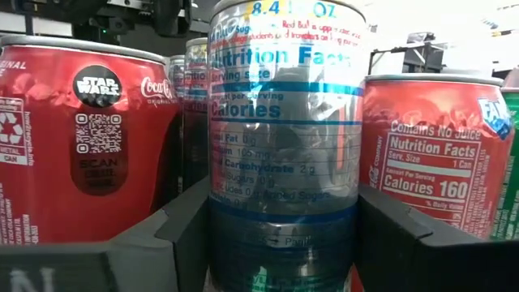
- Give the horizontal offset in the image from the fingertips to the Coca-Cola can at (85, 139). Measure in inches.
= left by 2.5
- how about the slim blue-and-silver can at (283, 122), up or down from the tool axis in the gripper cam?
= up
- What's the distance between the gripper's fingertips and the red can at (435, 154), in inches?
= 2.2
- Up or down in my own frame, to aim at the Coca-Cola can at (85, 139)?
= up
